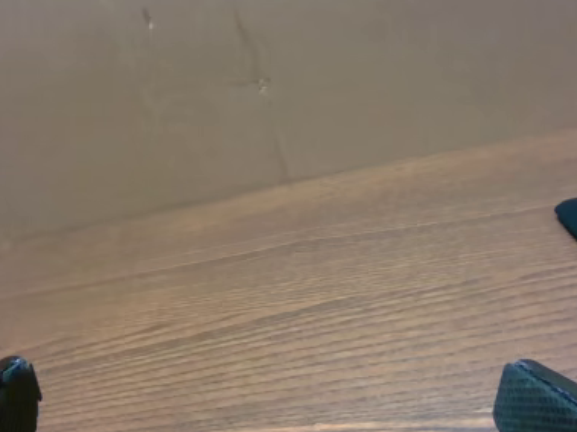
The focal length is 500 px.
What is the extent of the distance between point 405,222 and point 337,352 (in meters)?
0.18

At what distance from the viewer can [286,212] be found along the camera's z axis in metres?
0.58

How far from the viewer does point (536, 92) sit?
569 millimetres

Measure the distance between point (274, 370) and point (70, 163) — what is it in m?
0.45

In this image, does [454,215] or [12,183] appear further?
[12,183]

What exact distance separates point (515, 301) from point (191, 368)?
0.25 metres

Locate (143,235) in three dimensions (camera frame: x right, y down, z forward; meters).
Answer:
(-0.187, 0.025, 0.631)

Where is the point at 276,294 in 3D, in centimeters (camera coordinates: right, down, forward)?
(-1.1, 7.0, 44.2)

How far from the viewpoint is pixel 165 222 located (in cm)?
64.8

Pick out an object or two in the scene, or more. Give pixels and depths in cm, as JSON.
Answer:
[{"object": "brown cardboard wall", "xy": [239, 69], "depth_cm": 57.7}]

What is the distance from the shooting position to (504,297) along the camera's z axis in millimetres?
367

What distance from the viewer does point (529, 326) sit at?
1.110 feet

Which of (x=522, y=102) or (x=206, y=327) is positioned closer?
(x=206, y=327)

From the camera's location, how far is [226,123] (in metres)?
0.61

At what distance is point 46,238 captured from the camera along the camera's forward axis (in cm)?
71.0

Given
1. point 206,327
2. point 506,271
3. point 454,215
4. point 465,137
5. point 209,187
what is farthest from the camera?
point 209,187

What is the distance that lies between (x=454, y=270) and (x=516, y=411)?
332 mm

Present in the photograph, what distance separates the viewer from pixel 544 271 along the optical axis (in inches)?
14.98
